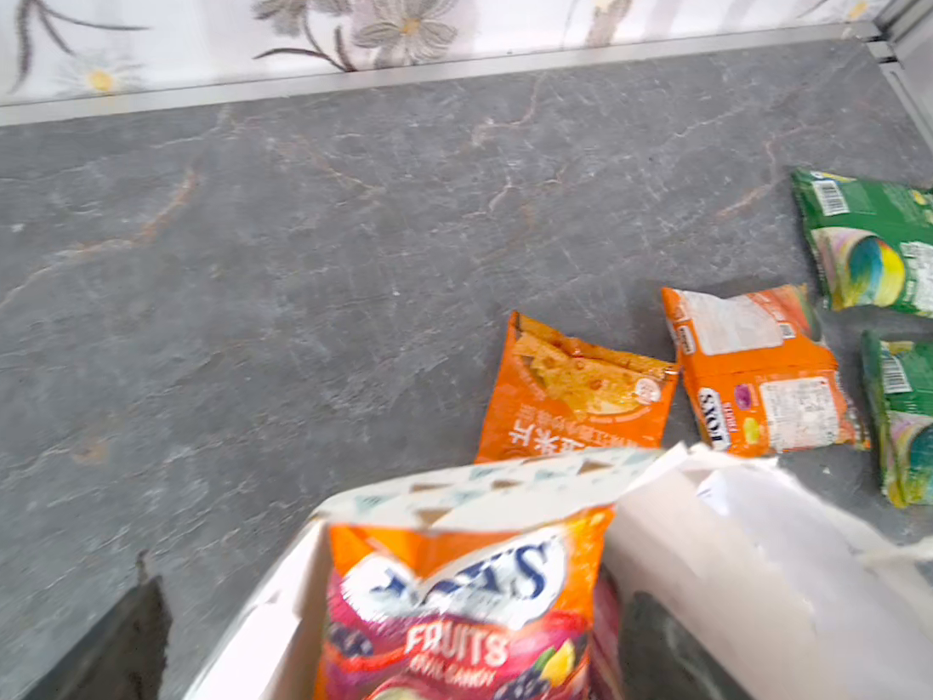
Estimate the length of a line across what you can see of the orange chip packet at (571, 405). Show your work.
Physical size ≈ 12.6 cm
Edges: (495, 386), (664, 428)
Apparent size = √((664 − 495)² + (428 − 386)²) = 174 px
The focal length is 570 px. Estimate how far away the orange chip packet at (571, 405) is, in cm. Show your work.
Distance = focal length × physical size ÷ apparent size = 570 × 12.6 ÷ 174 = 41.3 cm
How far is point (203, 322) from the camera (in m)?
0.44
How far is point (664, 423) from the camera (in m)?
0.42
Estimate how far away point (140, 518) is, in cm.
38.4
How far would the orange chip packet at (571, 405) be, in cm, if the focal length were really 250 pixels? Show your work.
Distance = focal length × physical size ÷ apparent size = 250 × 12.6 ÷ 174 = 18.1 cm
